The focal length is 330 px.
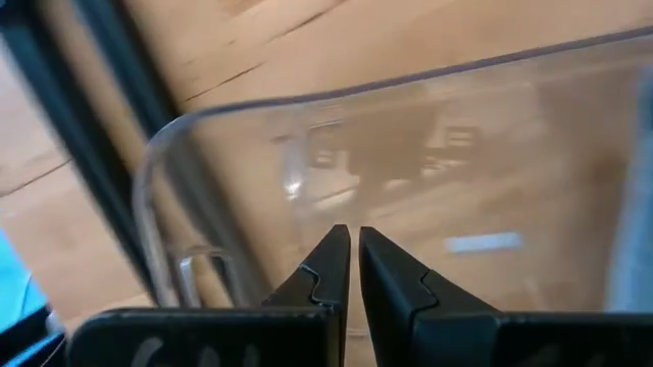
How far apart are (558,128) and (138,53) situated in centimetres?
24.5

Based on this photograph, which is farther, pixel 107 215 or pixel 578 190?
pixel 107 215

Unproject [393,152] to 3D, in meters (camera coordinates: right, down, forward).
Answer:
(0.038, -0.020, 0.194)

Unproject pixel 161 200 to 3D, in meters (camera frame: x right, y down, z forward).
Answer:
(-0.113, 0.010, 0.221)

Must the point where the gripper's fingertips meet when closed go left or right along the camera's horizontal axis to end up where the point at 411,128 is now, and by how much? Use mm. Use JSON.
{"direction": "right", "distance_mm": 37}

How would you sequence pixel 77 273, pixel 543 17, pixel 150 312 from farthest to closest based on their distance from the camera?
pixel 77 273
pixel 543 17
pixel 150 312

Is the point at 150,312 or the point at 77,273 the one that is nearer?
the point at 150,312

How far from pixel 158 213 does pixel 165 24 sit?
0.12m

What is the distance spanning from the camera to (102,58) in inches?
7.82

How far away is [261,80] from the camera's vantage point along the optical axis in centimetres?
19.6

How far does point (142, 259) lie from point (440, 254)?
0.655ft

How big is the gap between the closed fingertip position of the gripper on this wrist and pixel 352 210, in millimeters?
98

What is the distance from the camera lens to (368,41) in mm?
181

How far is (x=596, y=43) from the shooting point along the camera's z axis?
0.16 m

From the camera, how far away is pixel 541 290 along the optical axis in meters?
0.20

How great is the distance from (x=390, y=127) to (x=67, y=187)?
22.6 centimetres

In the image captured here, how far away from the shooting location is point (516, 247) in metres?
0.20

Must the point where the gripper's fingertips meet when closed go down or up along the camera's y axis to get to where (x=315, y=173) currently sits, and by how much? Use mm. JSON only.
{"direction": "up", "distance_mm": 27}

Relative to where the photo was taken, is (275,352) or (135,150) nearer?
(275,352)

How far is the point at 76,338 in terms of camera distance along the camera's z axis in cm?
3.4

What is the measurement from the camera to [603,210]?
183mm

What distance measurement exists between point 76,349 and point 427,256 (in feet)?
0.64

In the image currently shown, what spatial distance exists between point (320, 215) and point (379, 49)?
10.4cm

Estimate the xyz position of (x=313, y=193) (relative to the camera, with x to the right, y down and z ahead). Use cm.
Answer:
(-0.9, 0.4, 20.8)

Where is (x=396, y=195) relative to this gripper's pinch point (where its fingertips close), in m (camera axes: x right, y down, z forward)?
(0.031, -0.014, 0.091)

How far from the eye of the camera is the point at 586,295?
0.20 metres

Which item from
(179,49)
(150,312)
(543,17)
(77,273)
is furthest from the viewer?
(77,273)
